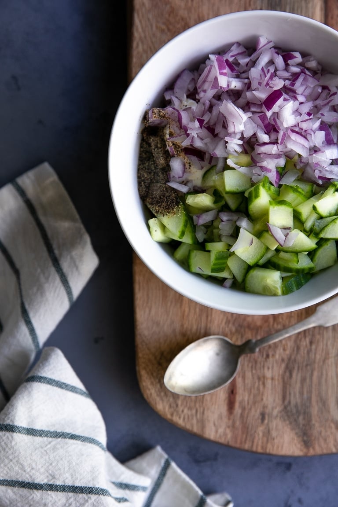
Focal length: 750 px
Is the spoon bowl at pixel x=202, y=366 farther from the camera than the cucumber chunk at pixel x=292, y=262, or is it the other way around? The spoon bowl is further away.
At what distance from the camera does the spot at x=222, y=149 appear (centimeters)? Estimated at 41.7 cm.
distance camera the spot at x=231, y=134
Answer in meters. Maybe 0.413 m.
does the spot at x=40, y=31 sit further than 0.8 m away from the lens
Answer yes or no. no
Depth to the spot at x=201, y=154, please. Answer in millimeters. Looks like 429 mm.
